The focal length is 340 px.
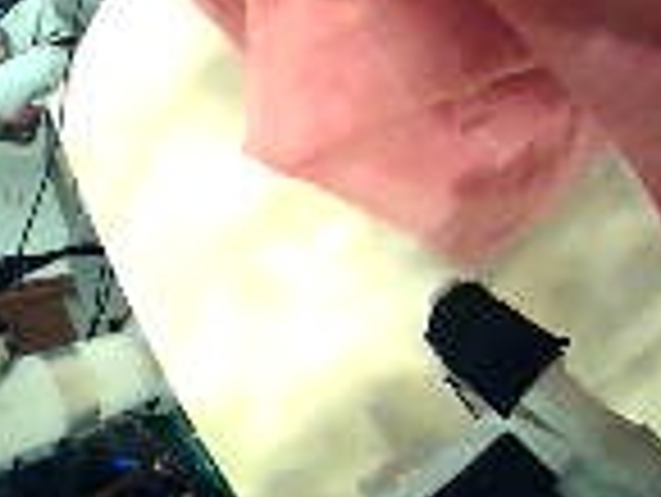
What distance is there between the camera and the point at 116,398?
0.31 m

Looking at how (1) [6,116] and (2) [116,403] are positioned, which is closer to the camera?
(2) [116,403]

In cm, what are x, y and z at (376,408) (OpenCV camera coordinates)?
(3.8, 11.9, 25.5)

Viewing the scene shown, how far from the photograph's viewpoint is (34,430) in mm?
220

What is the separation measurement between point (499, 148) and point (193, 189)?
246 millimetres

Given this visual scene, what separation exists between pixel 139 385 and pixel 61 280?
1.56 m

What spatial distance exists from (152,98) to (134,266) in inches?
7.53

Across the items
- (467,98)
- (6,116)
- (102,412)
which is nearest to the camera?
(467,98)

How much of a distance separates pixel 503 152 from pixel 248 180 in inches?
7.31

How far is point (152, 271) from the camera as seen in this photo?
13.08 inches

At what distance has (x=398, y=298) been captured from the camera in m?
0.24

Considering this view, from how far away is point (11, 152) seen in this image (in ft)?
4.67

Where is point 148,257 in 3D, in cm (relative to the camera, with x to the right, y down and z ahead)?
(-19.2, 1.4, 33.2)

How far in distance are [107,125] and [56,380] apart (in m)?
0.30

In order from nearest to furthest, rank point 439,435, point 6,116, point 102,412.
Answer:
1. point 439,435
2. point 102,412
3. point 6,116

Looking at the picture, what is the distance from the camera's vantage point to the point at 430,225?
18.9 cm

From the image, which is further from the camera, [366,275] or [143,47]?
[143,47]

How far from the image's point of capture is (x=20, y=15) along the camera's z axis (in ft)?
2.23

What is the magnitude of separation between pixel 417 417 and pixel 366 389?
0.04 meters

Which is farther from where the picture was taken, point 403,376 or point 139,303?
point 139,303

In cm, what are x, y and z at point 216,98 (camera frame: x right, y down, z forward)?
(-9.5, -13.2, 26.9)

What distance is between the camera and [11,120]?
34.29 inches

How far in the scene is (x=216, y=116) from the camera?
27.2 cm
